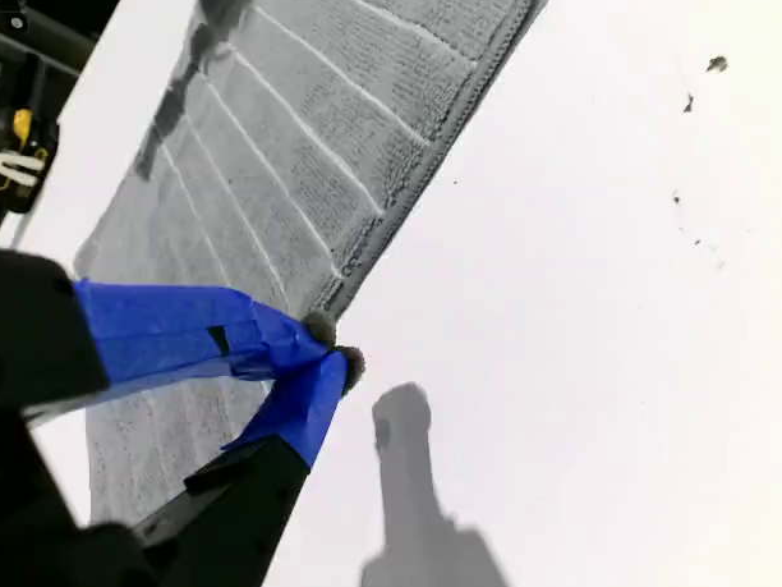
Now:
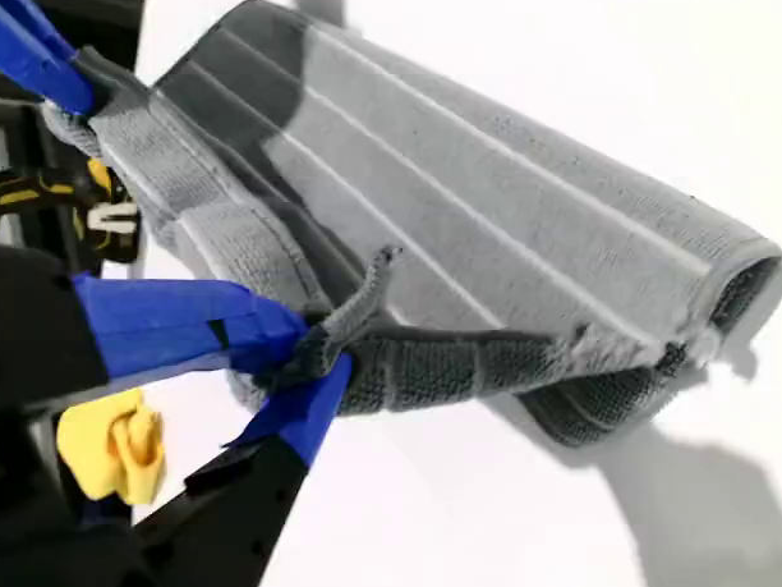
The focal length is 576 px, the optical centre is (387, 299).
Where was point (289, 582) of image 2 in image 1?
out of view
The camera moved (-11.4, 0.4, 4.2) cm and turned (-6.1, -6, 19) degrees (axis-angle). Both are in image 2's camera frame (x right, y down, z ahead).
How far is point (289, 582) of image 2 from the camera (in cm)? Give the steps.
Match in image 1: out of view, so can't triangulate
Estimated depth ≈ 38.8 cm
